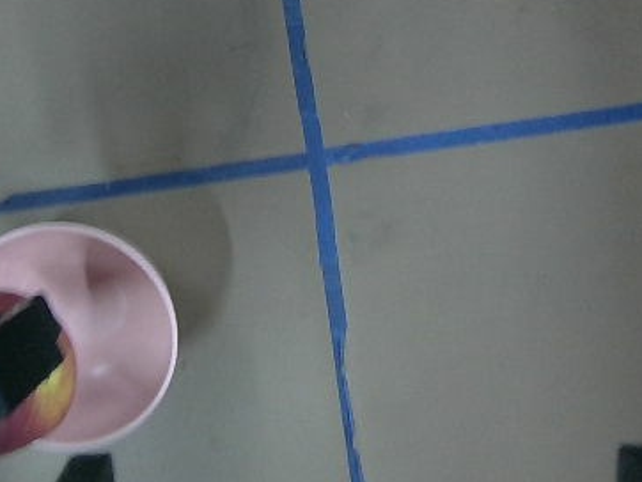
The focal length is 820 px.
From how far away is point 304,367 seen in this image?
48.2 centimetres

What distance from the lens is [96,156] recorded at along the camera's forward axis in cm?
45.4

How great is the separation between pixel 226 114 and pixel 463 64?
0.438 ft

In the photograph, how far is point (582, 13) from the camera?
44.4 cm

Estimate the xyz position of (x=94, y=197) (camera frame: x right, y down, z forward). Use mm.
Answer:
(-127, -24, 458)

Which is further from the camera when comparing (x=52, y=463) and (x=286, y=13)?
(x=52, y=463)

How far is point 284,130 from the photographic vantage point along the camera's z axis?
453 millimetres

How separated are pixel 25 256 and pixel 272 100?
166 millimetres

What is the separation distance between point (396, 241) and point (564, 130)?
112mm

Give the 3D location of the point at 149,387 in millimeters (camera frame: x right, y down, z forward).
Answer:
(-97, 83, 472)

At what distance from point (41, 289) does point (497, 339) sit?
0.26m

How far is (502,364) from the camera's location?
19.05 inches

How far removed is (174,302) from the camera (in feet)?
1.55

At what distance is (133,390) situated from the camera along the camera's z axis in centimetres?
47.6

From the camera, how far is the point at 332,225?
1.526ft

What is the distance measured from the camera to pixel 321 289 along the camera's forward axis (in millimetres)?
473

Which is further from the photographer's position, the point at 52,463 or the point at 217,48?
the point at 52,463

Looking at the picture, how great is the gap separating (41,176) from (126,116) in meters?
0.06

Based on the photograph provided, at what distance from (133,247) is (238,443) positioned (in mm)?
131

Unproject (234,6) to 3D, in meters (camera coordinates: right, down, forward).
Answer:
(-0.047, -0.128, 0.438)
